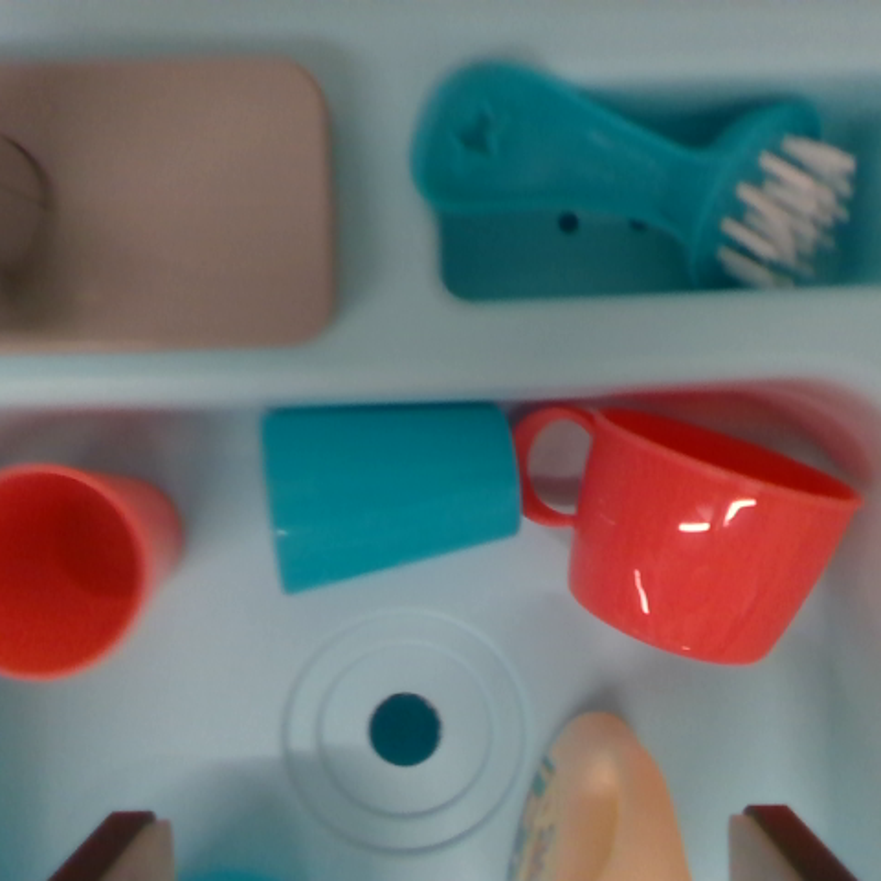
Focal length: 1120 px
The side of the image the teal cup seen at (388,492) must move toward to reach the detergent bottle is the right.
Relative to the teal brush seen at (630,175), the sink basin seen at (226,624) is, in the camera's directions, 8.8 centimeters to the left, 9.5 centimeters down and 5.4 centimeters forward.
Shifting the red mug seen at (694,536) onto where the upright red cup seen at (43,569) is means going, along the camera's axes, 14.0 centimeters to the left, 0.9 centimeters down and 2.6 centimeters forward.
Toward the drain, the upright red cup seen at (43,569) must move in the image in this vertical direction: down.
